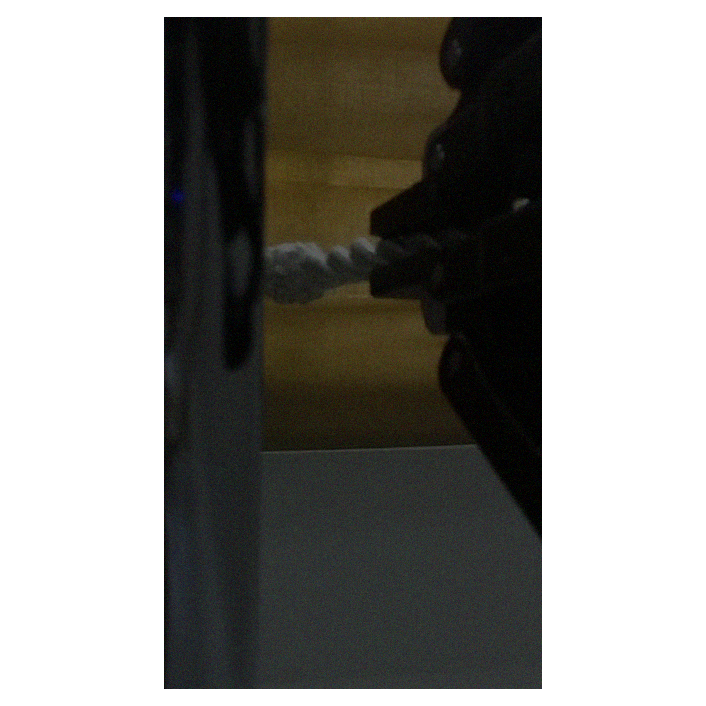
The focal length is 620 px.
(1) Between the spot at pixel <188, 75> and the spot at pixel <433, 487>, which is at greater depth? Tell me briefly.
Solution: The spot at pixel <433, 487>, it's more distant.
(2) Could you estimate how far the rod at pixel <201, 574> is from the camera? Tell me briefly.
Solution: Estimated at 10.4 cm.
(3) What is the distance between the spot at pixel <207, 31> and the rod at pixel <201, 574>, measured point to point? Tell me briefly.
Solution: Just about 8.3 cm.
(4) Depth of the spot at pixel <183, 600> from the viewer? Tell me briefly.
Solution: 10.5 cm from the camera.
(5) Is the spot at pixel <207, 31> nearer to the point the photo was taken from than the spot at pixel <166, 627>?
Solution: Yep
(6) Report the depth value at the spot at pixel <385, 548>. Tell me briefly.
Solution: About 137.2 cm from the camera.
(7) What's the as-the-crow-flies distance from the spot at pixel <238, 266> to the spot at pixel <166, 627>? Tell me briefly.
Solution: Around 6.5 cm.
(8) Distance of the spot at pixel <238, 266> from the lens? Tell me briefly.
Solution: It's about 9.0 cm away.
